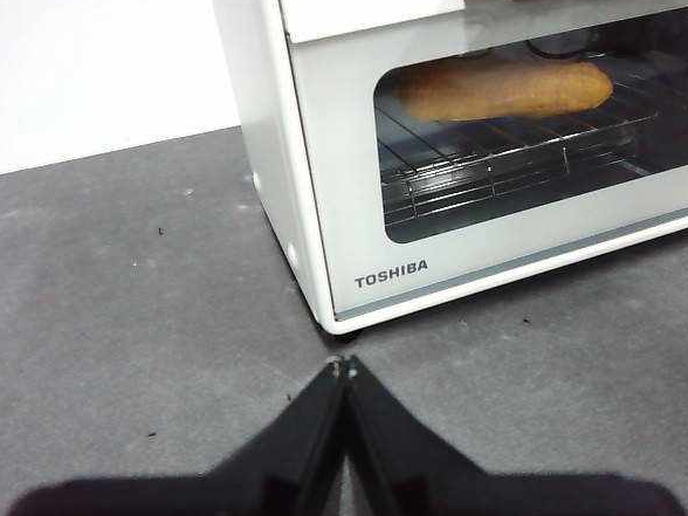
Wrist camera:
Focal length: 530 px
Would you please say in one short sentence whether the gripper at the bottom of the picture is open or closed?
The gripper is closed.

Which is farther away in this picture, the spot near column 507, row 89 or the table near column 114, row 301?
The table.

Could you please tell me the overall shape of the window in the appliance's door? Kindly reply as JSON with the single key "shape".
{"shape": "rounded rectangle"}

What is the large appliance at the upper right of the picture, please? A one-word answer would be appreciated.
Oven

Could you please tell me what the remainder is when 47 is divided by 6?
The remainder is 5.

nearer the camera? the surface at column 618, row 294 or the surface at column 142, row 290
The surface at column 618, row 294.

